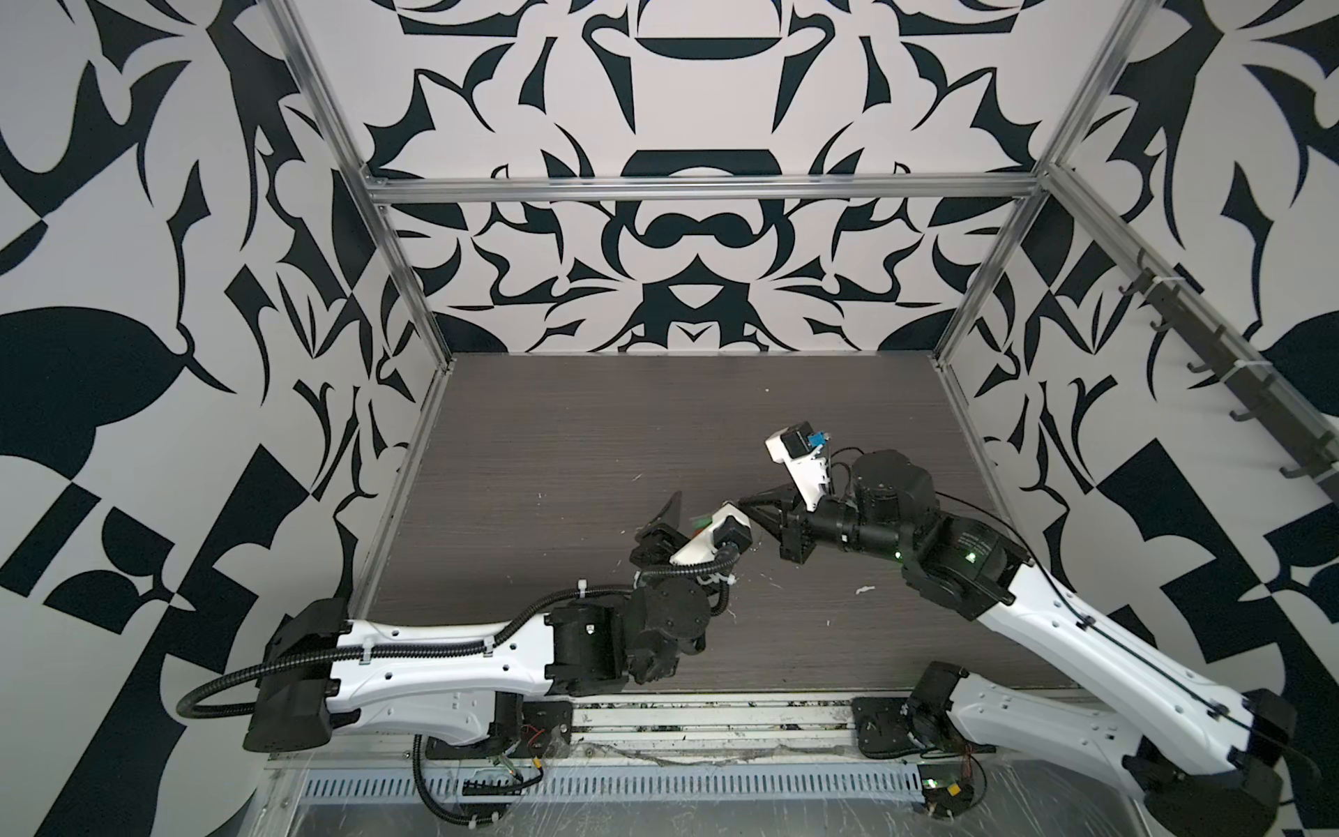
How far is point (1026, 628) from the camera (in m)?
0.458
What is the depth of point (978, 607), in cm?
47.9
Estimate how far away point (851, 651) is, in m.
0.824
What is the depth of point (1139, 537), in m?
0.752
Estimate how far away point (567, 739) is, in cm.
73.7
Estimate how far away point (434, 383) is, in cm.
125.1
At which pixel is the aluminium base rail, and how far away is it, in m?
(604, 727), 0.763 m
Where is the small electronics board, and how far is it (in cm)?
(946, 789), 71.0 cm
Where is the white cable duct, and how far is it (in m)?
(362, 782), 0.714 m
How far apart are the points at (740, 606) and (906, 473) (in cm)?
47.3
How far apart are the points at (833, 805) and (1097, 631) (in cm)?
44.5
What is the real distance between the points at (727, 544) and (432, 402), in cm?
91.5
